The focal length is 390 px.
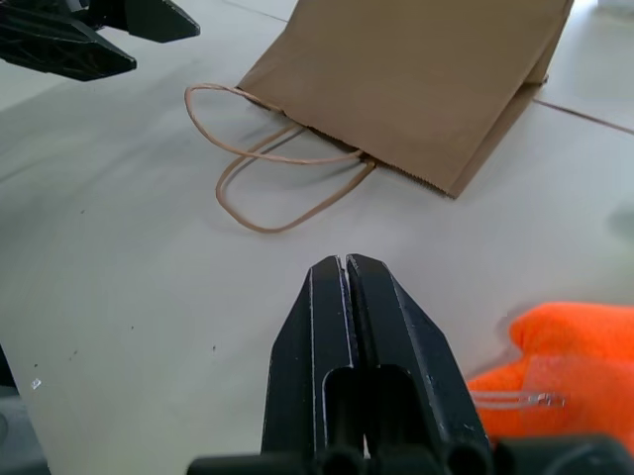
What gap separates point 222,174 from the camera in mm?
277

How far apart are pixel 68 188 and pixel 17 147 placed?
0.304ft

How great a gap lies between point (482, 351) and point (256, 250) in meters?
0.13

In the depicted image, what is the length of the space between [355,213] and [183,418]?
142 millimetres

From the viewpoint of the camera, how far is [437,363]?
0.208ft

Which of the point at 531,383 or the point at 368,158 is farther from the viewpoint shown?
the point at 368,158

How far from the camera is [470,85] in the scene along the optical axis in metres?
0.24

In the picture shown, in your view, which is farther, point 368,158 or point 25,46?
point 368,158

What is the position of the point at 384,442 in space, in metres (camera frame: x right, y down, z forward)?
(0.011, 0.032, 0.061)

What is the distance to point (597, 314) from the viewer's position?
0.498ft

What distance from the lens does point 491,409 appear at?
0.13 metres

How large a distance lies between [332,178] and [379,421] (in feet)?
0.69

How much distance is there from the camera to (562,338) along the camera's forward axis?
0.489 ft

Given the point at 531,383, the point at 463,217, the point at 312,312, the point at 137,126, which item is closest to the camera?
the point at 312,312

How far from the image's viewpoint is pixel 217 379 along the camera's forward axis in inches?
7.39

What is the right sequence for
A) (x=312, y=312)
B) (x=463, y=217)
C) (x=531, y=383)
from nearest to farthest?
(x=312, y=312) < (x=531, y=383) < (x=463, y=217)

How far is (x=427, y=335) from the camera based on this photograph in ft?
0.22

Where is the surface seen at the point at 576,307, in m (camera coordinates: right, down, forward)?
(0.109, 0.029, 0.160)

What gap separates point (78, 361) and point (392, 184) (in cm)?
20.6

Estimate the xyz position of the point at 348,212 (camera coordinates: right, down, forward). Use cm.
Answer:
(2.2, -1.5, 23.9)

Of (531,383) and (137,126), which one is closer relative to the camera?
(531,383)

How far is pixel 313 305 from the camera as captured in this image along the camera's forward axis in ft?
0.24

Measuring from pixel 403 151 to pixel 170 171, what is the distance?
167 mm
